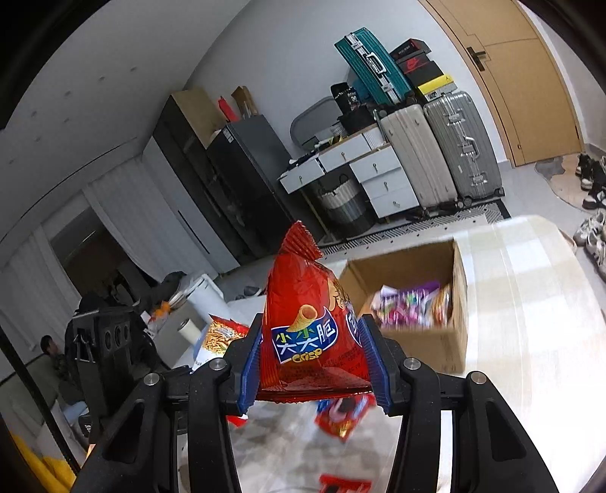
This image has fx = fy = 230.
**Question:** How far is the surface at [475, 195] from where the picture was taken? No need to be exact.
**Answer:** 5 ft.

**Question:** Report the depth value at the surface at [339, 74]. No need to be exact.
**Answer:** 6 ft.

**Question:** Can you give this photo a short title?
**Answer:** Gripper holding a red snack bag

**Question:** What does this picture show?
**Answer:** A black gripper with blue pads holds a red snack bag above a table with a cardboard box of packets, in a tilted view of a room with luggage, a white desk and a wooden door.

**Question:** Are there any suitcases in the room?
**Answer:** Yes, there are suitcases.

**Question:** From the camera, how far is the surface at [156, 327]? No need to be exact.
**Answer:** 4 ft.

